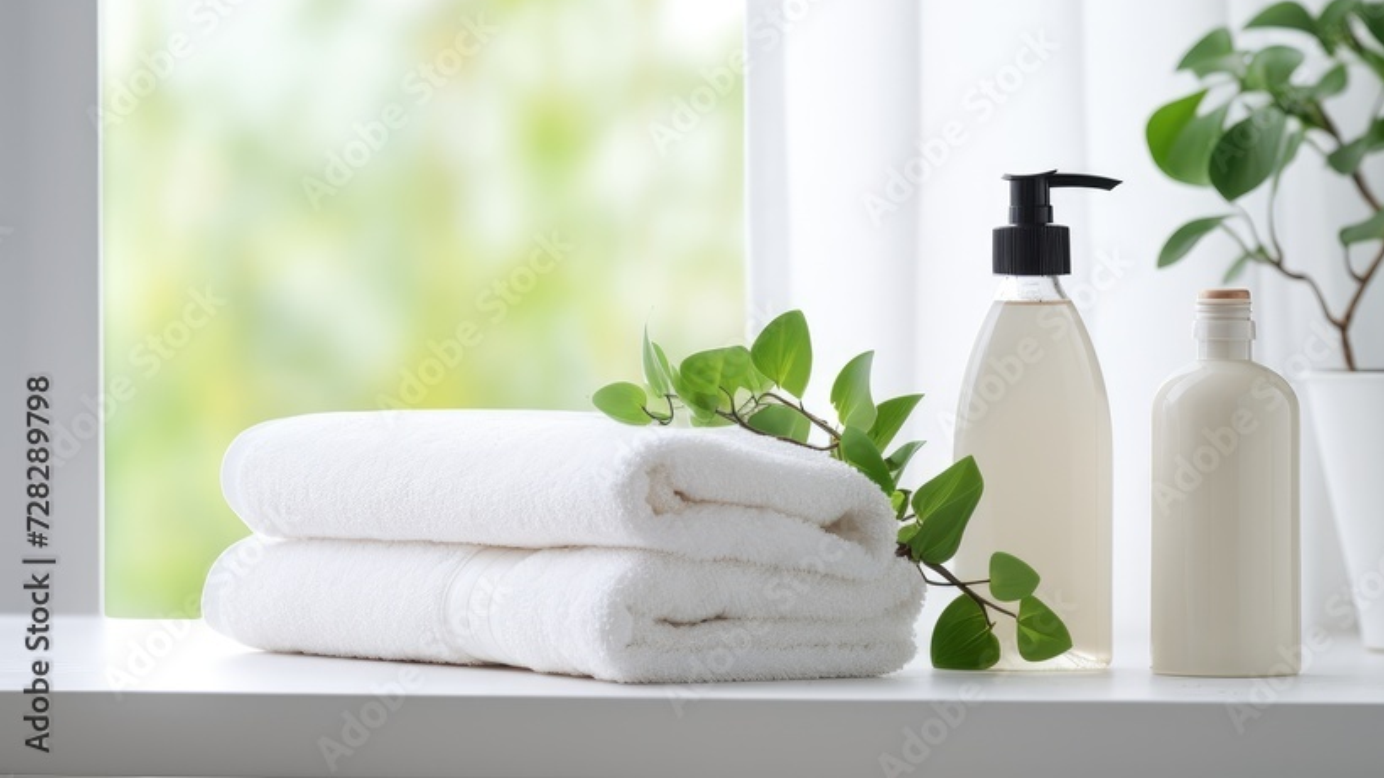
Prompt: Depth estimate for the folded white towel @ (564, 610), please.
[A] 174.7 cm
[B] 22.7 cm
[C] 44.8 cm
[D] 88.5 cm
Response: [D] 88.5 cm

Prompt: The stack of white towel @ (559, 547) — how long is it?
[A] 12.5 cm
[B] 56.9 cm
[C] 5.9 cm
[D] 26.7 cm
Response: [D] 26.7 cm

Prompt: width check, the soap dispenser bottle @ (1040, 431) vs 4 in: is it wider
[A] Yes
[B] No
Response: [B] No

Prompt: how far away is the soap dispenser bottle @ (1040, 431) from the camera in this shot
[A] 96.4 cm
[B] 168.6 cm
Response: [A] 96.4 cm

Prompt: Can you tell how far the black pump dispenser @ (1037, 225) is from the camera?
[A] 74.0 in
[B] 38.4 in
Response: [B] 38.4 in

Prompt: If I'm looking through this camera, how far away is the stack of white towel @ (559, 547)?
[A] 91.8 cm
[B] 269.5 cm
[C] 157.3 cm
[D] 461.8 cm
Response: [A] 91.8 cm

